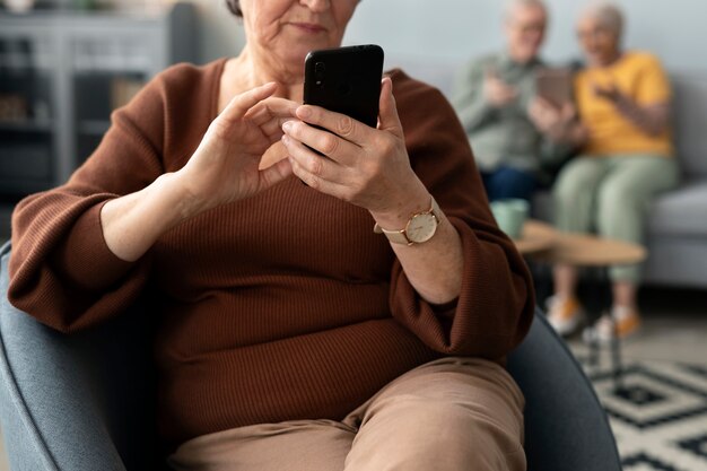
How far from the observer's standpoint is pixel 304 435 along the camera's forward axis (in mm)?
1111

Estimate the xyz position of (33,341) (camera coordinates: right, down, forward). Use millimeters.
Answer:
(-352, 117, 1098)

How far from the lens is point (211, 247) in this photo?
121 cm

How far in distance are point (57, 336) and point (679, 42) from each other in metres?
3.58

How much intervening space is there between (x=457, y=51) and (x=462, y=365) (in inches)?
134

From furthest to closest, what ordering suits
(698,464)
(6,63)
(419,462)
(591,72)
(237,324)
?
(6,63)
(591,72)
(698,464)
(237,324)
(419,462)

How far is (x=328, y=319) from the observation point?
1196 mm

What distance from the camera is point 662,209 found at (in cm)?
347

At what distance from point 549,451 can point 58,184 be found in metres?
3.74

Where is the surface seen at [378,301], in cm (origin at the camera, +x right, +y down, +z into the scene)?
(3, 8, 122)

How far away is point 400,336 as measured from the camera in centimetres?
119

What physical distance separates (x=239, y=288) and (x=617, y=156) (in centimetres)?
277

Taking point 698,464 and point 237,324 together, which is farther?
point 698,464

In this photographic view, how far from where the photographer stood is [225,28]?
471 centimetres

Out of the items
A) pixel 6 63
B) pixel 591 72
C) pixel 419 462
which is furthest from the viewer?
pixel 6 63

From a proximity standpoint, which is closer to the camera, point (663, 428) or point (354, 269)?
point (354, 269)

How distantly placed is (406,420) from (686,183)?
3054 mm

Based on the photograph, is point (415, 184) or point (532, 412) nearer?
point (415, 184)

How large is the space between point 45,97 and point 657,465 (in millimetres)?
3472

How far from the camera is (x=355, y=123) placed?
3.27ft

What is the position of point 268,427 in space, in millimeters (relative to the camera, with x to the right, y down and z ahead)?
(-97, 218, 1132)

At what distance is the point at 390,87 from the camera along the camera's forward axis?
1.04 meters

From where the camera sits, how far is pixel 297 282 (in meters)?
1.21
